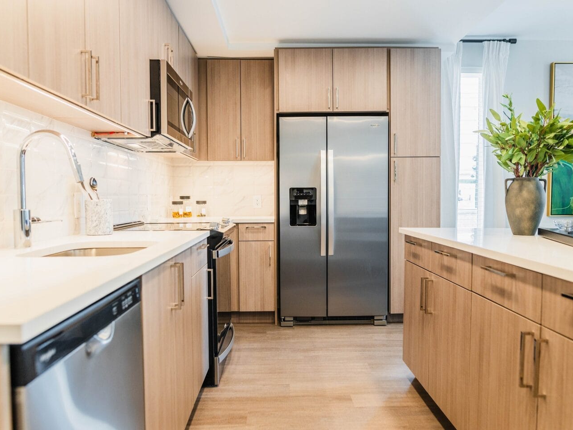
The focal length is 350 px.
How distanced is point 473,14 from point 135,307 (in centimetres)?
311

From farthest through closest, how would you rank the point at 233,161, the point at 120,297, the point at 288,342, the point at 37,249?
1. the point at 233,161
2. the point at 288,342
3. the point at 37,249
4. the point at 120,297

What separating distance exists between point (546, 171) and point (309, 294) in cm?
196

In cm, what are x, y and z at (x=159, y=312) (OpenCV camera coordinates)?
(-45, 34, 124)

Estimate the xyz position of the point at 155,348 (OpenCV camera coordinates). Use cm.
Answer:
(-44, 45, 119)

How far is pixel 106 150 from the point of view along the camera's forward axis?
7.12ft

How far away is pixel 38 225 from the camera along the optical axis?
1.53 m

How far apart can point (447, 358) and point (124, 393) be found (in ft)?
4.26

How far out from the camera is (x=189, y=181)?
356 cm

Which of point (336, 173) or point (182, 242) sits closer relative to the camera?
point (182, 242)

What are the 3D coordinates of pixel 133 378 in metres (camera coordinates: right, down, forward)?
(-0.44, 0.47, 1.01)

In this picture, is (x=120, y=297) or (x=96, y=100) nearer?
(x=120, y=297)

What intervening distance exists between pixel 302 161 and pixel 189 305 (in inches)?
68.6

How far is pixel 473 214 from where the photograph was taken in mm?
3544

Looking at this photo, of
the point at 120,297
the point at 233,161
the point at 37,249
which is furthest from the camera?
the point at 233,161

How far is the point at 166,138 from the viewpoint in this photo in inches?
87.2

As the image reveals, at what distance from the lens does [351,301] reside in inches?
119

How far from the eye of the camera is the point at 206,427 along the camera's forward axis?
166 centimetres

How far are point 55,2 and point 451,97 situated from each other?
3.39 metres

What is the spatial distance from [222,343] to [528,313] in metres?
1.71

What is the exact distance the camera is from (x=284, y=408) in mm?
1812

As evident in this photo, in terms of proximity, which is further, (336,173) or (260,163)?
(260,163)

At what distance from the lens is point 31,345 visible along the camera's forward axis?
1.88 ft
